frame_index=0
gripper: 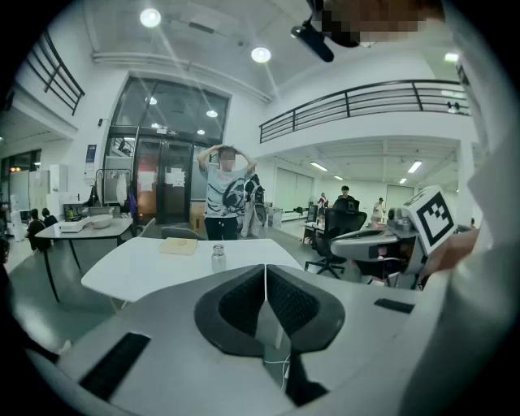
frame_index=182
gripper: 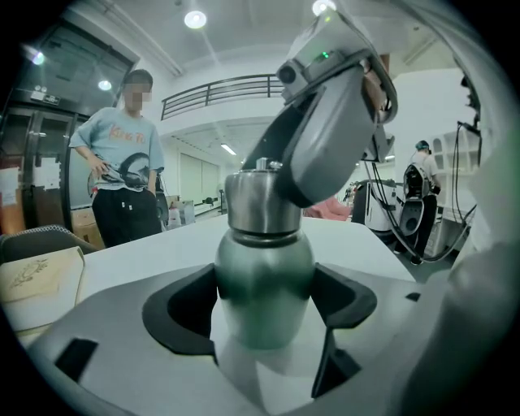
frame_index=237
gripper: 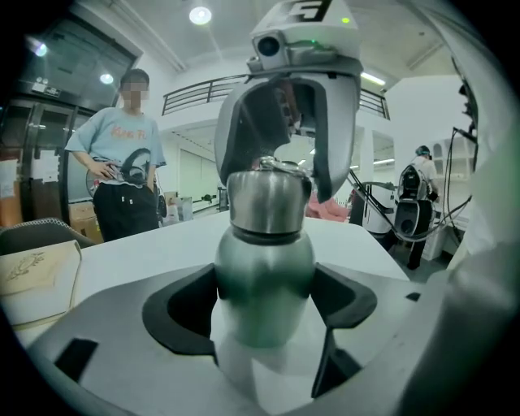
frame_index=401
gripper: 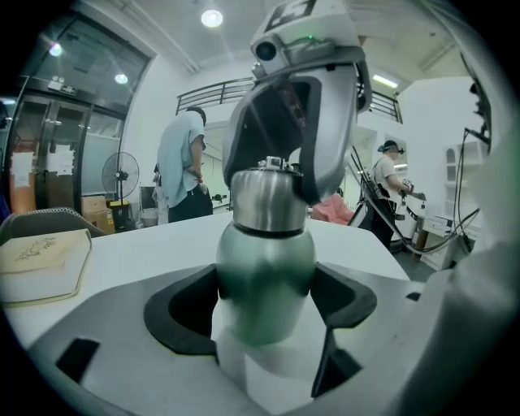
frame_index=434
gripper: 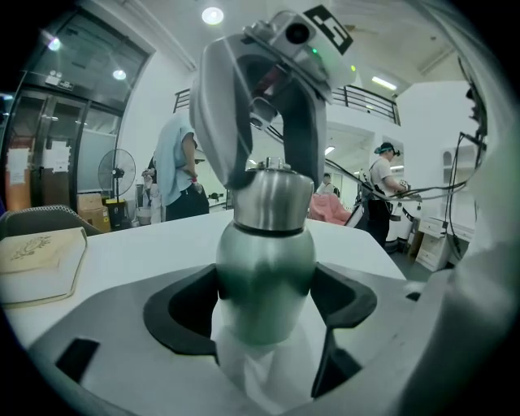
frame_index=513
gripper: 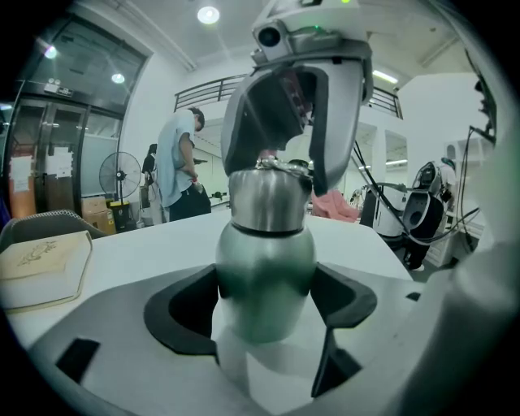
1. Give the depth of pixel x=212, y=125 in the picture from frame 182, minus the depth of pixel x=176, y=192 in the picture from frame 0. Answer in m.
-0.64
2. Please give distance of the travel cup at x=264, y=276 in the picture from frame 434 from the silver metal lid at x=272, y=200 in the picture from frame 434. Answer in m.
0.05
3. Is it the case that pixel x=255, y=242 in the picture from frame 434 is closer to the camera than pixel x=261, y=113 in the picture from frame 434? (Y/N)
Y.
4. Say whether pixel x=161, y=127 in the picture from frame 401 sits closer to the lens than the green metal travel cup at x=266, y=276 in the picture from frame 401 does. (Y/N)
N.
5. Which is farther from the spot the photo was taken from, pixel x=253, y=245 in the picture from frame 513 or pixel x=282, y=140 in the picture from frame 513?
pixel x=282, y=140 in the picture from frame 513
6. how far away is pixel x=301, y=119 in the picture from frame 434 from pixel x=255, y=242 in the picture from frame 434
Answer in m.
0.10
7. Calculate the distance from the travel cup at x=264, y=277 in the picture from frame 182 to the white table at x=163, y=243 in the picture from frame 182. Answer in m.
0.30
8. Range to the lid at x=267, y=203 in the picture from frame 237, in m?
0.07
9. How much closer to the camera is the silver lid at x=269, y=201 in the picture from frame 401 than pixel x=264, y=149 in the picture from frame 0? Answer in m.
3.74
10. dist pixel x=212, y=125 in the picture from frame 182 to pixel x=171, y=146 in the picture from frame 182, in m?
1.71
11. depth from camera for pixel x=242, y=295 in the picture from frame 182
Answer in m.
0.07
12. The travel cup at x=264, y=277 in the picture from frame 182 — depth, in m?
0.07
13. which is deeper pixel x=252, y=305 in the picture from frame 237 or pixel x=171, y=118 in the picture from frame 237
pixel x=171, y=118 in the picture from frame 237
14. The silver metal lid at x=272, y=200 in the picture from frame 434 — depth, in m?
0.07
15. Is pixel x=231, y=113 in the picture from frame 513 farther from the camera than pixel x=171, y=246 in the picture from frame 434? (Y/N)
N.
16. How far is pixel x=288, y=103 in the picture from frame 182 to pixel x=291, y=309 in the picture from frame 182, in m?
0.18
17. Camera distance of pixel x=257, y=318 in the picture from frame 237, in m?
0.07
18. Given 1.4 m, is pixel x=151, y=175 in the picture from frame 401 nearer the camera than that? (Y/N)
N.
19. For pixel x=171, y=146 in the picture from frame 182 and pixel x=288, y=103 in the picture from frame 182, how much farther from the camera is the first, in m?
2.89
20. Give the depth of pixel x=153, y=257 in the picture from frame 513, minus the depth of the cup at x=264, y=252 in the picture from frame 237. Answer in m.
0.08
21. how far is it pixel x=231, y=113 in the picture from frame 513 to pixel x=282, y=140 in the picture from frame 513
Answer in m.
0.06
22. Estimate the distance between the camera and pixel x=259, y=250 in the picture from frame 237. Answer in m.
0.07
